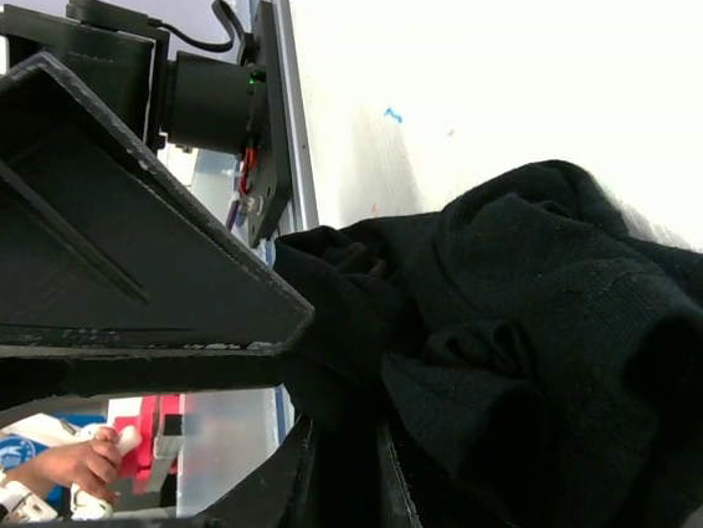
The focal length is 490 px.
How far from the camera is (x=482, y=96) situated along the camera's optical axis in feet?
0.40

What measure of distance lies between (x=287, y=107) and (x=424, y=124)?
0.14m

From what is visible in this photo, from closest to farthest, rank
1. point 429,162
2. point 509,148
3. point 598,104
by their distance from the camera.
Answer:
point 598,104
point 509,148
point 429,162

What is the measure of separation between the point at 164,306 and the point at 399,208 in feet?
0.28

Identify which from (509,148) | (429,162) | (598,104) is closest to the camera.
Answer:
(598,104)

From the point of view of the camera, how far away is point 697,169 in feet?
0.24

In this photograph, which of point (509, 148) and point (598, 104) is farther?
point (509, 148)

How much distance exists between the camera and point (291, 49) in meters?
0.28

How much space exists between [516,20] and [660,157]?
0.167 feet

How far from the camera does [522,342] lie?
9.4 centimetres

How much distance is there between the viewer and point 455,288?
0.11 m

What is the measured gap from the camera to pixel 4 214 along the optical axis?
96 millimetres

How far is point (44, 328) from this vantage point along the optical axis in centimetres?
9.4

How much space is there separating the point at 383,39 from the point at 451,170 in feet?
0.23

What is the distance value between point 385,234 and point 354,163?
69 millimetres

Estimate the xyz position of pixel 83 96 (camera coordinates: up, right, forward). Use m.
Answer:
(0.033, -0.053, 0.098)

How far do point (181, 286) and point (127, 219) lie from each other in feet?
0.06

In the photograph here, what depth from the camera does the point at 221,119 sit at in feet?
1.08

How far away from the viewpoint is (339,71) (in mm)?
210

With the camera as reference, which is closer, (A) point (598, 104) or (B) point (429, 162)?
(A) point (598, 104)

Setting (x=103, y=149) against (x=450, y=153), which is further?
(x=450, y=153)

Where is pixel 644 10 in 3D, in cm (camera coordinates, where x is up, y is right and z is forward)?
(4.3, 5.0, 8.3)

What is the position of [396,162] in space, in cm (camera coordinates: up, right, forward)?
(3.3, 1.5, 16.2)
